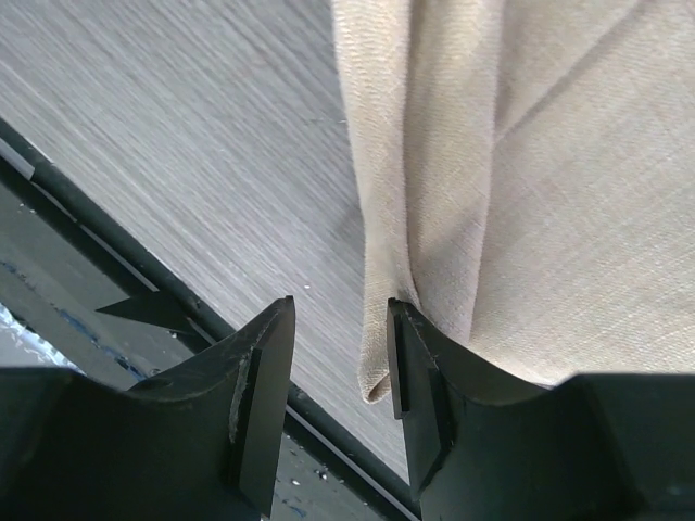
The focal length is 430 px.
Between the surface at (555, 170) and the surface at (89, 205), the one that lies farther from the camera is the surface at (89, 205).
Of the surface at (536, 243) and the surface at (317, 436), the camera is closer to the surface at (536, 243).
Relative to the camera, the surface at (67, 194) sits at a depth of 238mm.
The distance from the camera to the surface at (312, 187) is 161mm.
